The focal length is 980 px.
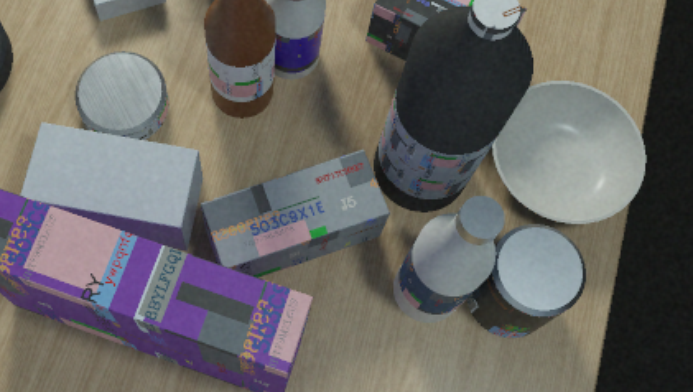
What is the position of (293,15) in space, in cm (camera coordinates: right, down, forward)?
(-4.5, -15.4, 83.3)

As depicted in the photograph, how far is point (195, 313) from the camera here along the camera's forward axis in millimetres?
682

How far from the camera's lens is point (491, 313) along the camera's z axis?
2.752ft

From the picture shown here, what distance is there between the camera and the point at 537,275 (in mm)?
792

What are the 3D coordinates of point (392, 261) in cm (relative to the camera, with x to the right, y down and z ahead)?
(4.1, 5.8, 89.9)

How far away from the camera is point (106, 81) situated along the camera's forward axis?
889 mm

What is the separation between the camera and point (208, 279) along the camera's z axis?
27.18 inches

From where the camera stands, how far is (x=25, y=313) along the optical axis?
0.855 metres

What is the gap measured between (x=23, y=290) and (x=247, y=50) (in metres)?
0.259

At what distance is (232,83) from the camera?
2.789ft

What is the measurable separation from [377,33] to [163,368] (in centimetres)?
36.7

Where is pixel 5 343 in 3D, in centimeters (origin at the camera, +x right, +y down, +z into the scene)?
(-29.7, 12.9, 84.6)

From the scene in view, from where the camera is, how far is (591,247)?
0.919m

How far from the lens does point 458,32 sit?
65.9 cm
